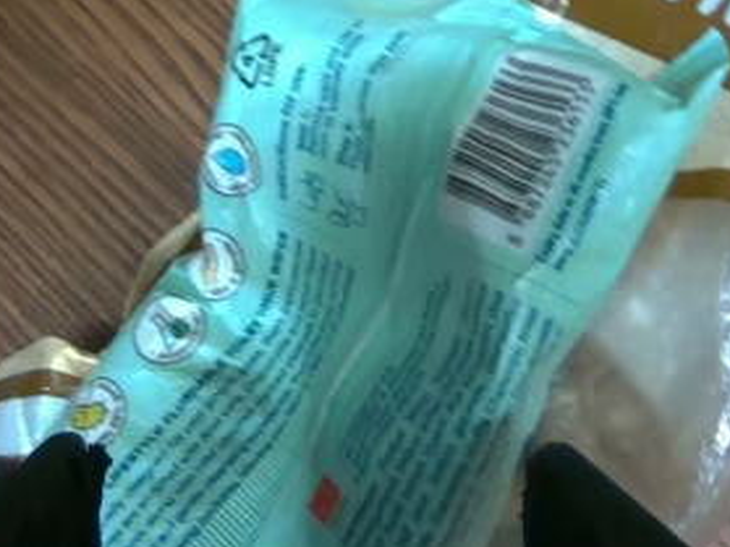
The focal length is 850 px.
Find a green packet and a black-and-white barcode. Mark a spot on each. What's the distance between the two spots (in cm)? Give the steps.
Green packet: pixel (443, 150), depth ~ 11.8 cm
Black-and-white barcode: pixel (527, 124), depth ~ 11.6 cm
Gap across the image ~ 1.2 cm
Depth gap = 11.8 - 11.6 = 0.2 cm
Total distance = sqrt(gap across the image**2 + depth gap**2) = sqrt(1.2**2 + 0.2**2) = 1.2 cm
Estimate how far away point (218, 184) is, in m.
0.142
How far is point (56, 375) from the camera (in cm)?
14.9
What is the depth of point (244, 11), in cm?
14.5
